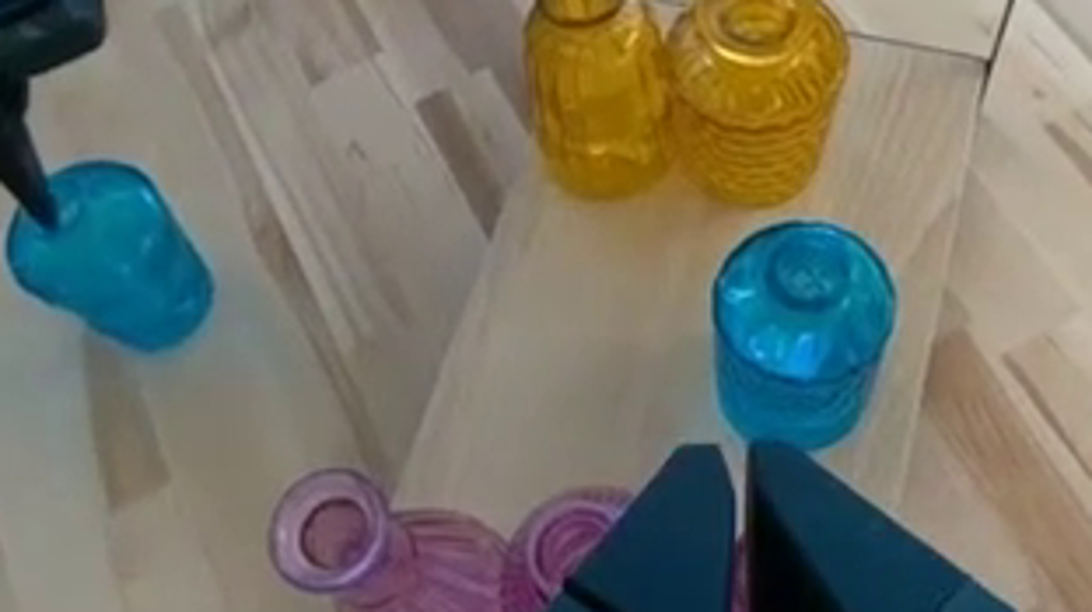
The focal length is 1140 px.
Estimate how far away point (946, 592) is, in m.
0.072
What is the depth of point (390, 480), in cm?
51.6
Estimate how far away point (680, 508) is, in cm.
8.7
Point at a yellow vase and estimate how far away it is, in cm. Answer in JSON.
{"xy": [593, 33], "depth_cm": 43.4}
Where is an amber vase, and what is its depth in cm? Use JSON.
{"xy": [757, 36], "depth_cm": 42.9}
